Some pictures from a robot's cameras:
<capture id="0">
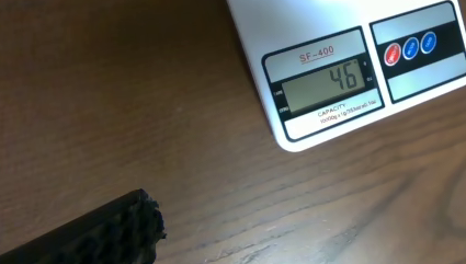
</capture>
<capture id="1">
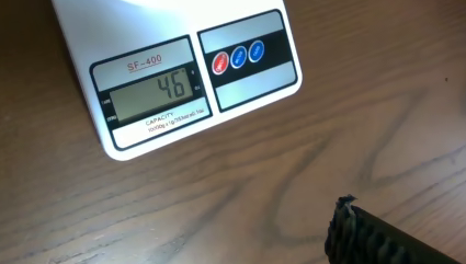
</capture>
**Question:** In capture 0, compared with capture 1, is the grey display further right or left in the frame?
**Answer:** right

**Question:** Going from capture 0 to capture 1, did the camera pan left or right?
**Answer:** right

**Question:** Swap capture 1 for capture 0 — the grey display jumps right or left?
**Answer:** right

